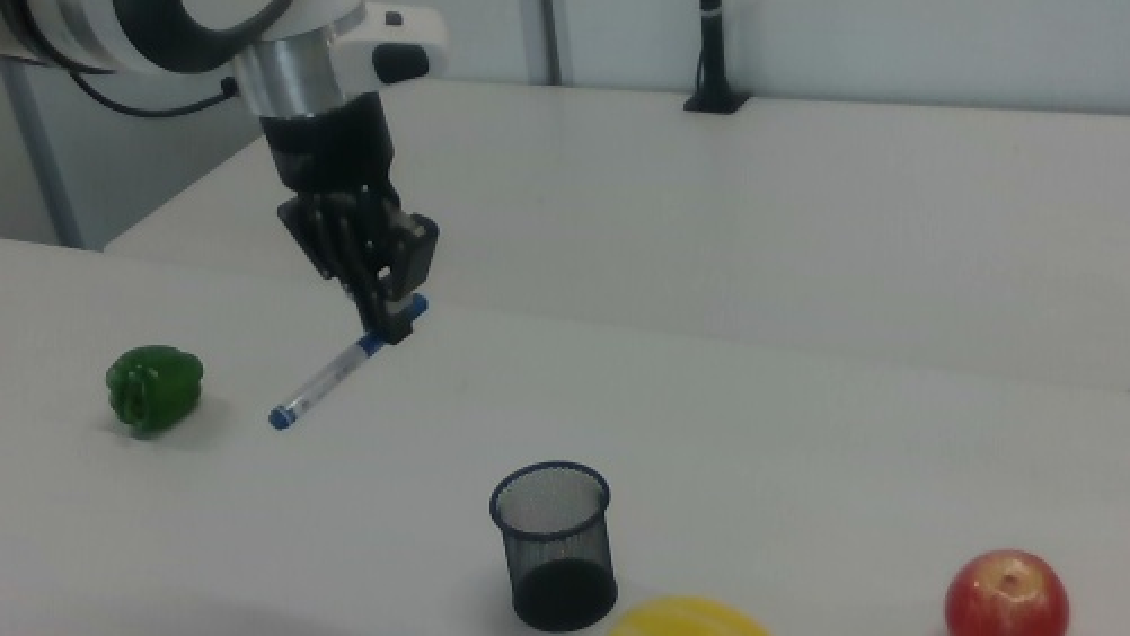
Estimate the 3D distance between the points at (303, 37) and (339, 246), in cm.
16.0
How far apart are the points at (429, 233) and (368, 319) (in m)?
0.10
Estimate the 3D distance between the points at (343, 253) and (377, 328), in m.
0.06
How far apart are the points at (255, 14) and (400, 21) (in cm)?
11.5
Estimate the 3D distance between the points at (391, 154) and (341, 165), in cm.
4.0
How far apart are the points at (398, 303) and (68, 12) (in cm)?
28.8
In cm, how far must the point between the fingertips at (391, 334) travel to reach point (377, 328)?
1.1
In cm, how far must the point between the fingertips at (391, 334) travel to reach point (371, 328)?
1.5
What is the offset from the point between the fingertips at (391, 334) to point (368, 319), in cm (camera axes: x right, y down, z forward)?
-1.5, -1.1, -0.8
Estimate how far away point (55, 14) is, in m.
0.71
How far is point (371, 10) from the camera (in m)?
0.82
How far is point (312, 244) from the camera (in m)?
0.92
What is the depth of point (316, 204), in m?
0.89
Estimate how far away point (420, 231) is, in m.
0.85
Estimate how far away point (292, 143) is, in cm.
82.5
